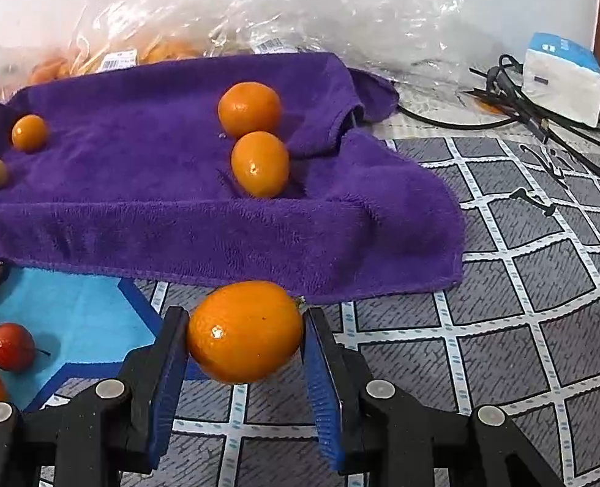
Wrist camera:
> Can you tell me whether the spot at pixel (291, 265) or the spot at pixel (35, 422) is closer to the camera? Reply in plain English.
Depth-wise, of the spot at pixel (291, 265) and the spot at pixel (35, 422), the nearer is the spot at pixel (35, 422).
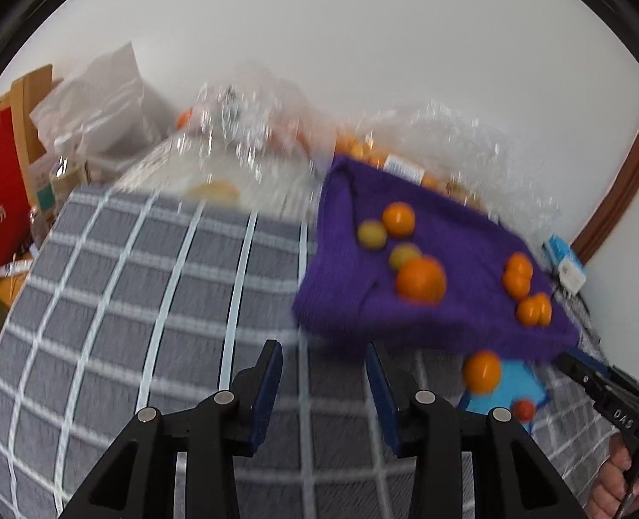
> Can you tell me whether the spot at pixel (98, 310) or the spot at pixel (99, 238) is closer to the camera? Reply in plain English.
Depth-wise, of the spot at pixel (98, 310) and the spot at pixel (99, 238), the nearer is the spot at pixel (98, 310).
